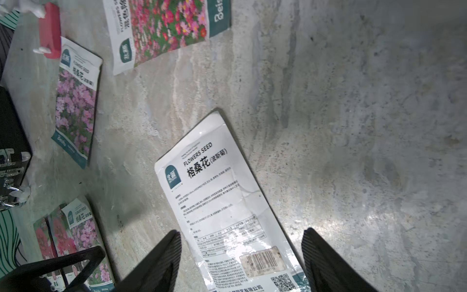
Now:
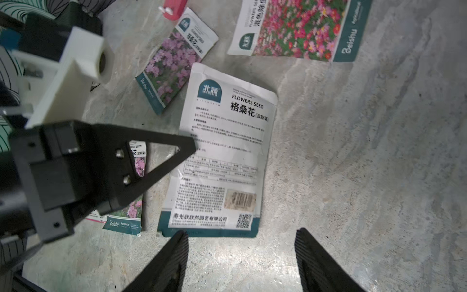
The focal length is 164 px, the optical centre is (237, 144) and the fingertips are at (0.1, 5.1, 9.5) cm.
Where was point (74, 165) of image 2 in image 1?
out of view
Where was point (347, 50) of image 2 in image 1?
[220, 16]
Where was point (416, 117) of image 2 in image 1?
[316, 70]
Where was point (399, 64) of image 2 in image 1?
[278, 8]
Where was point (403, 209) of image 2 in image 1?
[337, 188]
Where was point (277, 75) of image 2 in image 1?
[167, 78]
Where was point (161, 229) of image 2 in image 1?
out of view
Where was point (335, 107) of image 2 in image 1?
[232, 93]
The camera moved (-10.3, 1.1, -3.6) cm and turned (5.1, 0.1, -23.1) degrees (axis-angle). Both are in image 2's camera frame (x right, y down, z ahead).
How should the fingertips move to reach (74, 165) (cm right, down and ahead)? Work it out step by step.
Same point in image 1: out of view, so can't triangulate
Estimated depth: about 10.8 cm
Right of the camera = (x - centre x) * depth / focal length = (74 - 237) * 10.8 / 164 = -10.7 cm
Down from the camera = (y - centre y) * depth / focal length = (165 - 144) * 10.8 / 164 = 1.4 cm
From the fingertips = (right, down, depth) - fingertips = (-10.7, 1.4, 10.8) - (0.1, 5.1, 9.5) = (-10.8, -3.7, 1.3) cm
Between the fingers? no
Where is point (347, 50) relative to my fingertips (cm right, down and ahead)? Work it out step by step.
Same point in image 1: (220, 16)
Lens distortion: small
With the camera's turn undone = (220, 16) rotated by (-5.1, -0.1, 23.1) degrees = (266, 41)
Shift in x = 266 - 347 = -81 px
Pixels from centre = 266 - 237 = 29 px
Depth = (focal length * move right - pixels from centre * move ahead) / shift = (164 * (-10.3) - 29 * (-3.6)) / (-81) = (-1689.2 - (-104.4)) / (-81) = -1584.8 / (-81) = 19.6 cm
Right of the camera: about 13.2 cm
Down from the camera: about -10.4 cm
From the fingertips = (right, down, depth) - fingertips = (13.2, -10.4, 19.6) - (0.1, 5.1, 9.5) = (13.1, -15.5, 10.1) cm
Between the fingers? no
